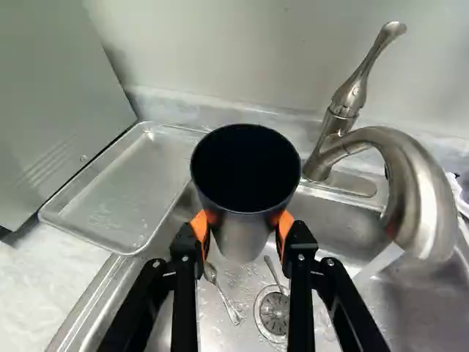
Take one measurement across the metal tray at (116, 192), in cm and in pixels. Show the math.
Physical size ≈ 32.5 cm
Opposite edges: (86, 240), (159, 124)
Size in pixels = √((159 - 86)² + (240 - 124)²) = 137 px
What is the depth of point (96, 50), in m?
0.340
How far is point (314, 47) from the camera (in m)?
0.309
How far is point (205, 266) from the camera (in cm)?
46.6
